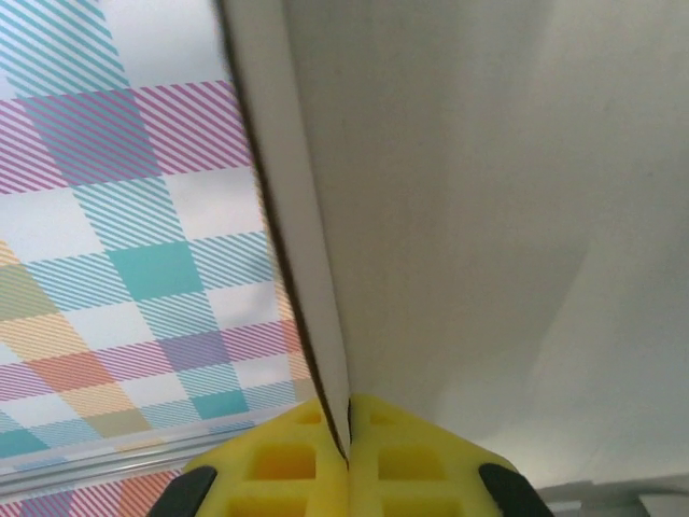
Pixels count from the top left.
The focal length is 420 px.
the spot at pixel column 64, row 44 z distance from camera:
32.4 cm
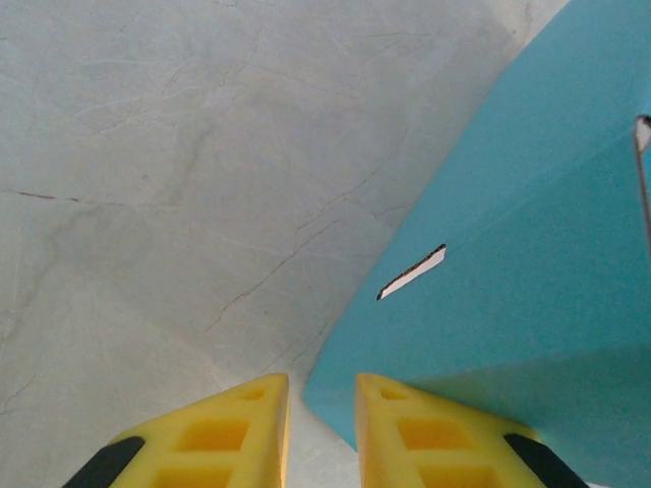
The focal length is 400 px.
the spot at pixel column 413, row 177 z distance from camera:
20.4 cm
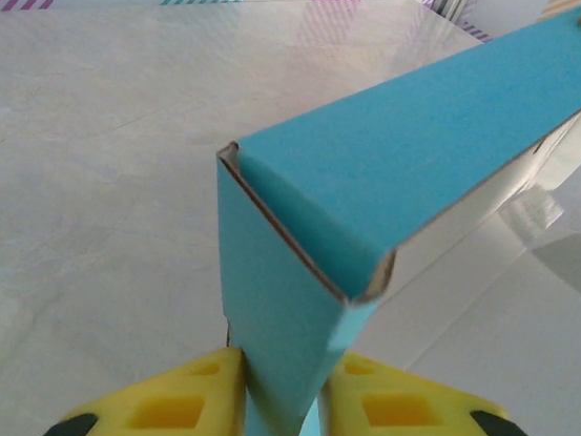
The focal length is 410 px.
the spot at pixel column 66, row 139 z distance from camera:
22.6 cm
